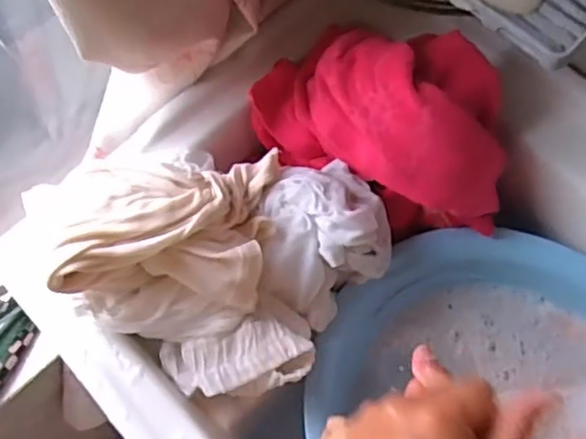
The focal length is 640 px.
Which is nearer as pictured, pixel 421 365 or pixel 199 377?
pixel 421 365

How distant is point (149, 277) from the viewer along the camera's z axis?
506 mm

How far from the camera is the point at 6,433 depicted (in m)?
1.052

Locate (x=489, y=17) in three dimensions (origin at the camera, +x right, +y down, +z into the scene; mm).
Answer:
(150, -155, 486)

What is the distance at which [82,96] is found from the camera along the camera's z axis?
33.61 inches

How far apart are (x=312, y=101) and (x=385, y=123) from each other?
0.090 m

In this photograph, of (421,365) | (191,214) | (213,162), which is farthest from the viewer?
(213,162)

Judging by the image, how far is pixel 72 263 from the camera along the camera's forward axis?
1.480 ft

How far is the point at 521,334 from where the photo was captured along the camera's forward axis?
2.084 feet

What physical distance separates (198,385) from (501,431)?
0.880 ft

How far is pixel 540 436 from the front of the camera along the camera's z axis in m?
0.595

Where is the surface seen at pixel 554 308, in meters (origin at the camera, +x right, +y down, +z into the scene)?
(0.265, 0.090, 0.645)

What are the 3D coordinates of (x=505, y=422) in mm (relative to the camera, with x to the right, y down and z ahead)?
(111, 106, 333)

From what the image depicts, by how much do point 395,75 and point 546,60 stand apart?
111mm

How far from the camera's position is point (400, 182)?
0.545 metres

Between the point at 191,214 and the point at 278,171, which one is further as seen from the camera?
the point at 278,171

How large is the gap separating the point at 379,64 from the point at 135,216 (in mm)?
224

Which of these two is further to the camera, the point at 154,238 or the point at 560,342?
the point at 560,342

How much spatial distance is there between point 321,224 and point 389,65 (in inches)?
5.47

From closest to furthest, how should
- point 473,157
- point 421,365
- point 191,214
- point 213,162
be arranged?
point 421,365
point 191,214
point 473,157
point 213,162

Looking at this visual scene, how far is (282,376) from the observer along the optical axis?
51.8 cm

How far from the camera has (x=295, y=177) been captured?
1.789 feet

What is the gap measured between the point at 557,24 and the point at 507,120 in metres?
0.138
